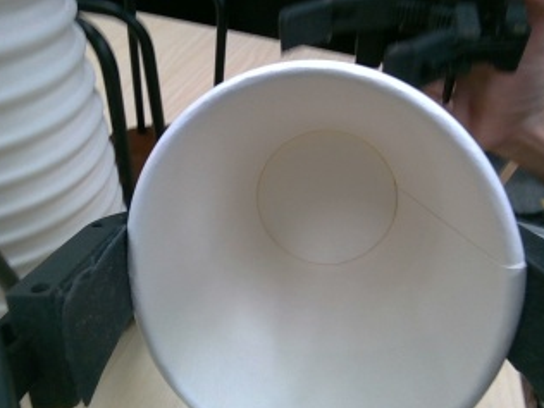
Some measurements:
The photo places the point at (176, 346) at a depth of 0.084 meters.
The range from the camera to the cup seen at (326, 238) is 0.117 meters.
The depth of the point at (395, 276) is 0.100 meters.
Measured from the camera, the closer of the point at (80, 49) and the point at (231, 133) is the point at (231, 133).
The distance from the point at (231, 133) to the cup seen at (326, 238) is 0.050 meters.
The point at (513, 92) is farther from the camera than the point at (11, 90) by 0.134 meters.
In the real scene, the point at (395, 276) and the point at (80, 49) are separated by 0.125 meters, point to point.
